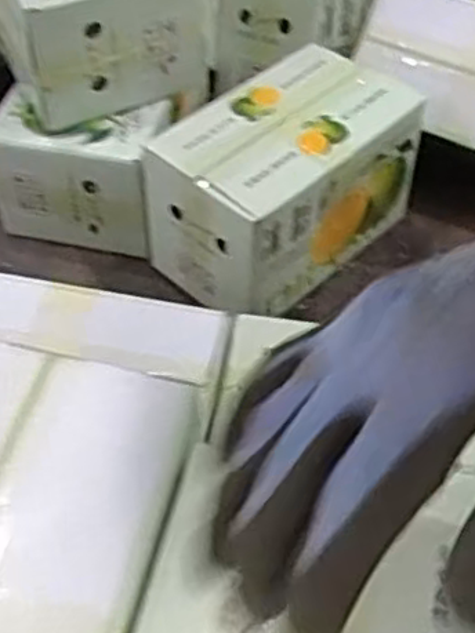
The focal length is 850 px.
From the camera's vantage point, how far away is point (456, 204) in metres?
1.081

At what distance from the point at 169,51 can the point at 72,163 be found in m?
0.159

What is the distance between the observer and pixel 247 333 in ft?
2.239

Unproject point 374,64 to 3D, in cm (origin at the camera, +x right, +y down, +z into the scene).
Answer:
(15.3, -28.0, 91.4)

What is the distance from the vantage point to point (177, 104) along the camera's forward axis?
0.946m

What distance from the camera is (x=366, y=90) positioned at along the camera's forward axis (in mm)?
885

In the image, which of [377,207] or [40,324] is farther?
[377,207]

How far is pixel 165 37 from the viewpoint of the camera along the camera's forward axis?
2.825ft

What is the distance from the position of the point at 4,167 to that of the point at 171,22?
0.245 metres

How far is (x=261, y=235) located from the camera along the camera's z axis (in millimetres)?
792

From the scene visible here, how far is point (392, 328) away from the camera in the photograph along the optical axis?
24.7cm

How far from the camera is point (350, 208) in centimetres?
89.6

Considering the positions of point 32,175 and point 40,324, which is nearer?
point 40,324

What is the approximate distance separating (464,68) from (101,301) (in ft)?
1.632

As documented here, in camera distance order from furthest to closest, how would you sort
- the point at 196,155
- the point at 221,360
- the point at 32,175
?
the point at 32,175, the point at 196,155, the point at 221,360

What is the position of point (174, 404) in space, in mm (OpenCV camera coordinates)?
(-30, 41, 413)

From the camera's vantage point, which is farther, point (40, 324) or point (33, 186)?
point (33, 186)

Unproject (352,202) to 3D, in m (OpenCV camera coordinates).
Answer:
(0.121, -0.122, 0.889)

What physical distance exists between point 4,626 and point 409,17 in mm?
809

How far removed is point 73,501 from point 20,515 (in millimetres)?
23

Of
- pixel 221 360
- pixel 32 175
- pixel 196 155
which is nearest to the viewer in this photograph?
pixel 221 360

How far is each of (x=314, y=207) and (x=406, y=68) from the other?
0.717ft

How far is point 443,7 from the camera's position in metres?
0.946
